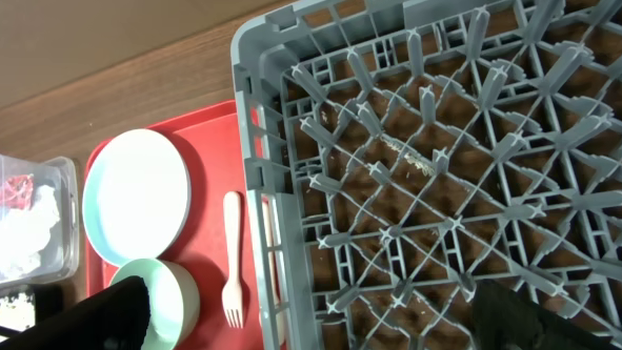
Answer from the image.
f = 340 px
> Tell me how far into the scene the spot at pixel (480,119) sits, measured from the camera.
I'd estimate 329 mm.
> Along the viewing direction, how far away is the spot at pixel (372,172)?
285 mm.
> How far is the spot at pixel (341,210) from where the picture was taken?
Around 364 mm.
> In the actual world, the spot at pixel (349,280) is how far from the spot at pixel (480,119)?
approx 205 mm
> What is the Euclidean distance between the spot at pixel (436,94) and the spot at pixel (321,84)?
It's about 127 mm.
> I'd like the distance from the camera to the spot at pixel (436,94).
344 mm from the camera.
